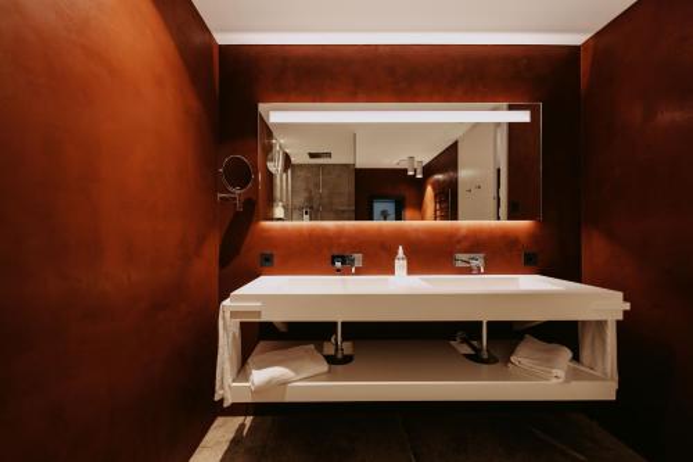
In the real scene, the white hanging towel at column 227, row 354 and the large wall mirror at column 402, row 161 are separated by 1.43 meters, point to point.
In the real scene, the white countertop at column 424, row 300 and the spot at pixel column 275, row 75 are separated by 1.56 meters, point to point.
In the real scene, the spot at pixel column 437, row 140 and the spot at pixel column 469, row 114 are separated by 0.23 meters, point to point.
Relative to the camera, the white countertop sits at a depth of 1.68 meters.
